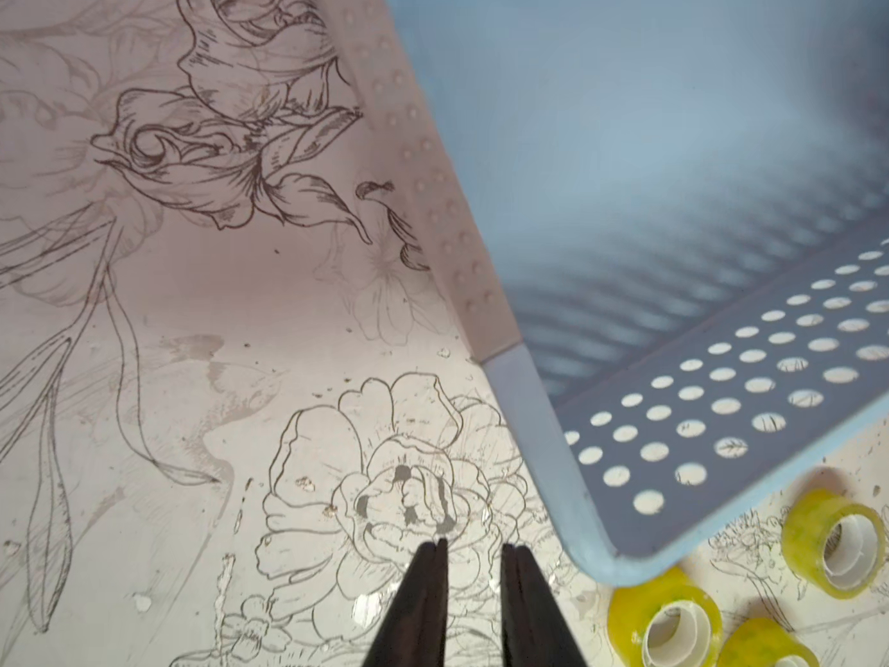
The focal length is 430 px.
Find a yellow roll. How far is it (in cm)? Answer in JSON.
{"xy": [666, 655], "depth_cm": 20.2}
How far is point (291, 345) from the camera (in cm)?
16.2
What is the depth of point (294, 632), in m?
0.169
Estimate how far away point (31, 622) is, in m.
0.148
